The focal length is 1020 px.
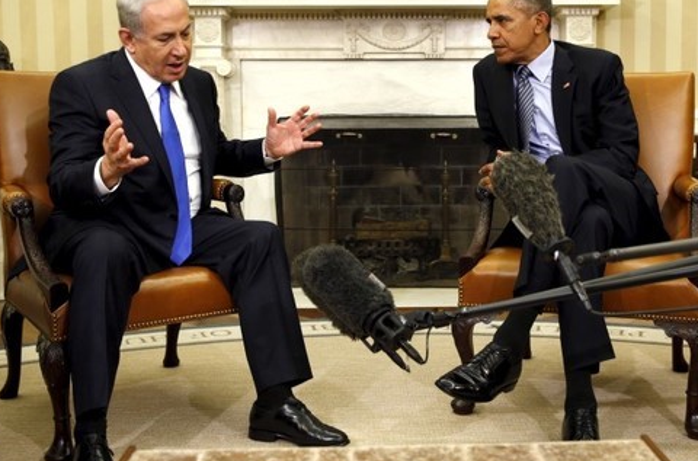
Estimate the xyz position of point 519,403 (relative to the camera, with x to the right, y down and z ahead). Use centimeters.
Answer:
(57, 58, 339)

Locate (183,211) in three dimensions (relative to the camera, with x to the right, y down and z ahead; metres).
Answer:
(-0.51, -0.06, 3.17)

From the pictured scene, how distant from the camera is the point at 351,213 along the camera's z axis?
18.7 ft

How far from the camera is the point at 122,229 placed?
306 centimetres

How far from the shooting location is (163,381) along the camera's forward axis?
3743 mm

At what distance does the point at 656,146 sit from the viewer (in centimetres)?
360

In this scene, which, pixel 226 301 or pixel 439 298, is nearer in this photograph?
pixel 226 301

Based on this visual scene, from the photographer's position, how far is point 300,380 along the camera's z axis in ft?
9.87

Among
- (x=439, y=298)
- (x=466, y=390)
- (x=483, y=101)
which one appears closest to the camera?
(x=466, y=390)

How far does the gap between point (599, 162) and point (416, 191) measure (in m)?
2.40

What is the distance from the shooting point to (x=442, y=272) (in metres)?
5.61

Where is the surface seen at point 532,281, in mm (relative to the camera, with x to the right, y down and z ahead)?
(536, 148, 2964)

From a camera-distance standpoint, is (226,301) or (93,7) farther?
(93,7)

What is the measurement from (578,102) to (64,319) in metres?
1.81

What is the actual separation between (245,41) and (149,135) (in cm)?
263

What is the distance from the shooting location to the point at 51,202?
132 inches

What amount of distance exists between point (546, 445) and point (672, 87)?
2433 mm

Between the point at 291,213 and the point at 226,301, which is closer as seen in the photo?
the point at 226,301

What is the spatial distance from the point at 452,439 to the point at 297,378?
50 centimetres

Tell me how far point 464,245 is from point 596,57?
2.32 meters

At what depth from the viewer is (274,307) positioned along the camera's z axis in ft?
9.84

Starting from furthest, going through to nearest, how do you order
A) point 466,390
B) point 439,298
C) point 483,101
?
1. point 439,298
2. point 483,101
3. point 466,390

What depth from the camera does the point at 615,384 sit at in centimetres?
361
